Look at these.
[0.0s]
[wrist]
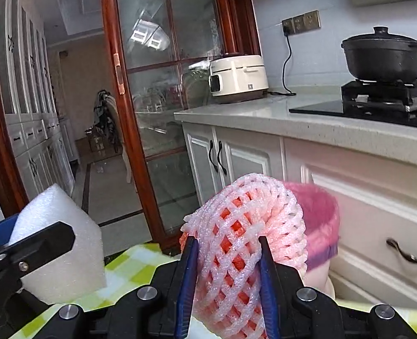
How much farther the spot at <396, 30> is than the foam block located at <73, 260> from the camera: 52.1 centimeters.
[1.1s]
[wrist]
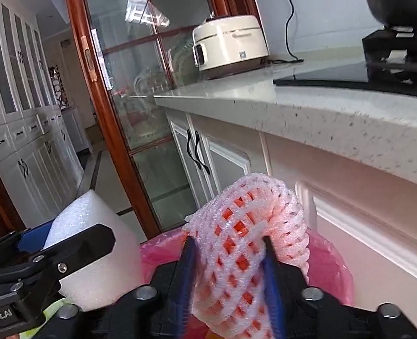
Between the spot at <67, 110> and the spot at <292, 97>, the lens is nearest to the spot at <292, 97>.
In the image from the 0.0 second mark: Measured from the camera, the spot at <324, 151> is 49.3 centimeters away.
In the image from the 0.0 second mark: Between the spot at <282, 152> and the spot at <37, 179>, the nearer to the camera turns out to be the spot at <282, 152>.
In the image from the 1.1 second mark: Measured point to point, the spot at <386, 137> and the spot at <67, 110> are 492.2 centimeters apart.
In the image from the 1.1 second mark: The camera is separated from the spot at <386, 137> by 13.8 centimeters.
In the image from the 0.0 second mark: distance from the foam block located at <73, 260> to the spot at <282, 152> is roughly 56.8 centimeters
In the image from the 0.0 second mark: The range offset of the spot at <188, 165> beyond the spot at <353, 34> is 71.9 centimeters.
